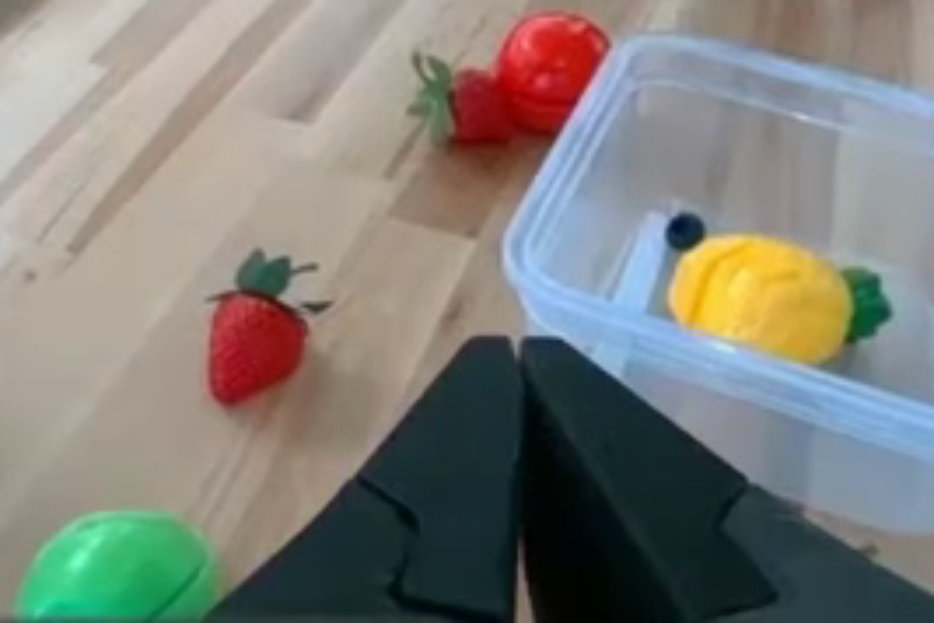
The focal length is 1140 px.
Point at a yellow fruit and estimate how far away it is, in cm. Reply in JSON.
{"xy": [760, 295], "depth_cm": 37.3}
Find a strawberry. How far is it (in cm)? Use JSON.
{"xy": [257, 344], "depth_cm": 36.5}
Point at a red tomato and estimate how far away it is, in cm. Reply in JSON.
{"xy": [557, 47], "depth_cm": 48.5}
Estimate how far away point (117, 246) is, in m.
0.425
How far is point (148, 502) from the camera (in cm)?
33.7
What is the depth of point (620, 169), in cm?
44.8
